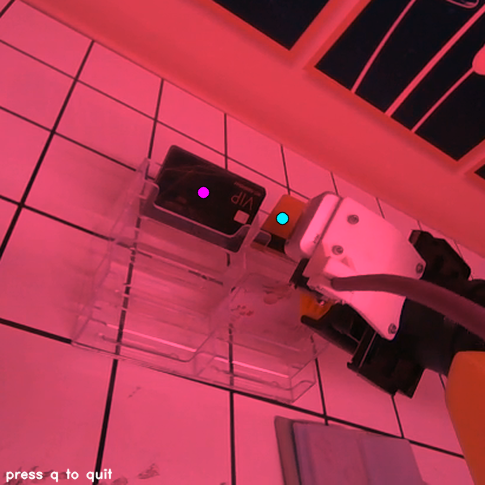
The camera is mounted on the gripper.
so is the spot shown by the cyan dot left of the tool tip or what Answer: no
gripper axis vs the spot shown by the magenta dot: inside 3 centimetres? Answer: no
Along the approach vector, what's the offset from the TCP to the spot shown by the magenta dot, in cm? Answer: 24
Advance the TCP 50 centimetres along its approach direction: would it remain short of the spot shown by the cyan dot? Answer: no
